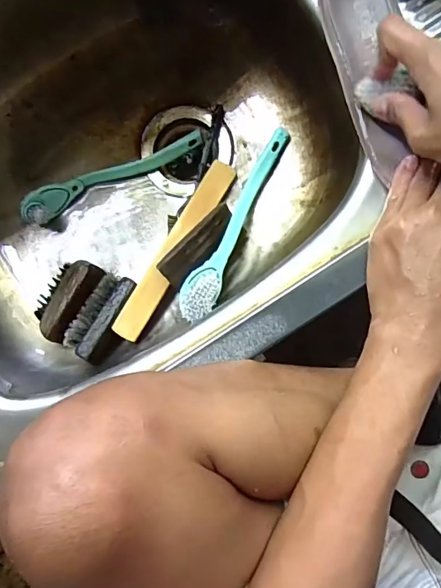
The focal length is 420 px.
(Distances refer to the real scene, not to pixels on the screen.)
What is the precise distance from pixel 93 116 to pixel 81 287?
0.720 ft

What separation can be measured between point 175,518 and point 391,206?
0.27 metres

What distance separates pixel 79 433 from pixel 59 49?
18.36 inches

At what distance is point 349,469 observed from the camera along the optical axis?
0.28m

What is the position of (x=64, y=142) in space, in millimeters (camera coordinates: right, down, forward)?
(-194, -189, 530)

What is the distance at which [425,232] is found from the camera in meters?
0.30

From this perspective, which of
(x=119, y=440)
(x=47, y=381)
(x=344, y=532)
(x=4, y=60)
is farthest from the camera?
(x=4, y=60)

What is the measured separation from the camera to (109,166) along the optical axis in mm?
532

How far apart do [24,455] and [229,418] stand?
0.12m

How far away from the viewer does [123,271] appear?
51.1cm

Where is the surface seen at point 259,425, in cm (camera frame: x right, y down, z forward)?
(2.6, 8.8, 28.7)

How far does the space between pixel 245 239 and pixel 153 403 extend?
0.920 feet

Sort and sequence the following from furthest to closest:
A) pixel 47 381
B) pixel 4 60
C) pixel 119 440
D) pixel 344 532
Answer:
pixel 4 60 → pixel 47 381 → pixel 344 532 → pixel 119 440

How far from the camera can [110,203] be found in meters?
0.52

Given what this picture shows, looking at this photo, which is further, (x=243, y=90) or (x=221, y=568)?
(x=243, y=90)

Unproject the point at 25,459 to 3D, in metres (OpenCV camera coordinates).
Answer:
(-0.102, 0.086, 0.221)

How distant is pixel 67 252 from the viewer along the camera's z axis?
52.3cm

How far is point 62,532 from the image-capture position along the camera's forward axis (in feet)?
0.66

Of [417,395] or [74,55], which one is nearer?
[417,395]

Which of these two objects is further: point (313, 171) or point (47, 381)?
point (313, 171)

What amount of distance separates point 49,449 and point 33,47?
0.46 m

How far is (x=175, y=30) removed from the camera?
49.7cm

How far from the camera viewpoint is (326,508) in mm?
273
